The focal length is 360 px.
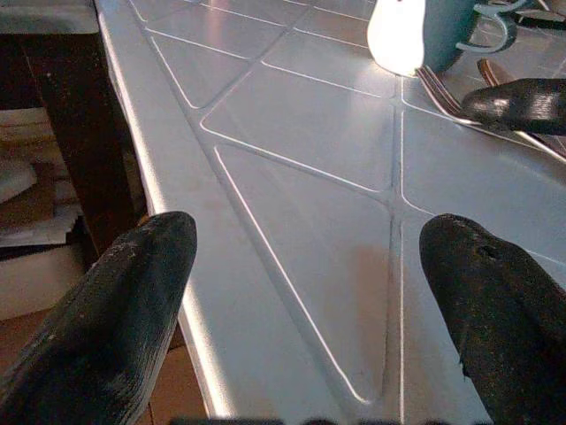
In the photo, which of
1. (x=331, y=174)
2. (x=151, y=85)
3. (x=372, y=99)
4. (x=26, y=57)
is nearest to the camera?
(x=331, y=174)

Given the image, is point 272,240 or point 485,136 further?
point 485,136

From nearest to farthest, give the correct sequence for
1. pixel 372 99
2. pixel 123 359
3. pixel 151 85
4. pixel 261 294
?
pixel 123 359 → pixel 261 294 → pixel 151 85 → pixel 372 99

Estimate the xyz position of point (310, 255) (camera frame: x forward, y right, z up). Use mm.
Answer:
(127, 8, -16)

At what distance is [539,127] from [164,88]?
200 mm

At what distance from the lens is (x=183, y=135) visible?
16.8 centimetres

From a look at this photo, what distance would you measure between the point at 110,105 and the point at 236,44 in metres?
0.168

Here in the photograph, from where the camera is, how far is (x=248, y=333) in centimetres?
10.0

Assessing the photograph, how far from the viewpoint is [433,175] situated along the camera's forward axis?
177mm

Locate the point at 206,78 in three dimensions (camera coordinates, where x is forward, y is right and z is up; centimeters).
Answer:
(21.9, -4.9, 8.1)

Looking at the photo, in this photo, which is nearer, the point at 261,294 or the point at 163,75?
the point at 261,294

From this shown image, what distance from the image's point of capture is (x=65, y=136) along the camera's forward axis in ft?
1.188

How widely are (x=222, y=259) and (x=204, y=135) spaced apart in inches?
3.11

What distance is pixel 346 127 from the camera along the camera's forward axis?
0.200 meters

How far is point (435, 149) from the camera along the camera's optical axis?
0.648 ft

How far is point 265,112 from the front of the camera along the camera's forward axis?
0.198m

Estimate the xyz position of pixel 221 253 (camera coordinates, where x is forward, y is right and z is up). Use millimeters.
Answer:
(119, -22, -14)

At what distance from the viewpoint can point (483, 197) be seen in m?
0.168

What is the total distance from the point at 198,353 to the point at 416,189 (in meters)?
0.119

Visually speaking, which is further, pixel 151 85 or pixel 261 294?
pixel 151 85

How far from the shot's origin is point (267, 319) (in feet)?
0.343

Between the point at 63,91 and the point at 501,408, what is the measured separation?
39.2cm

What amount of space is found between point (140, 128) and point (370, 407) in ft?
0.475
